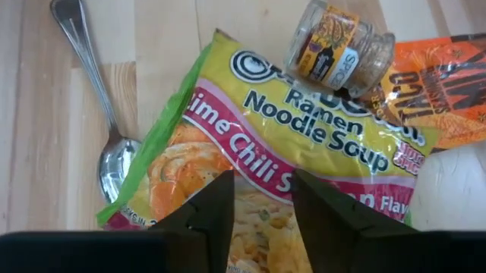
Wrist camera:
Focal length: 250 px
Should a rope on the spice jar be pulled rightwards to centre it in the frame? No
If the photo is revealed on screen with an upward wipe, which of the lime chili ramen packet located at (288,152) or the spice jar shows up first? The lime chili ramen packet
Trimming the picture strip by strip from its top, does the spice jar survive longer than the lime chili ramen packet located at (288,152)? No
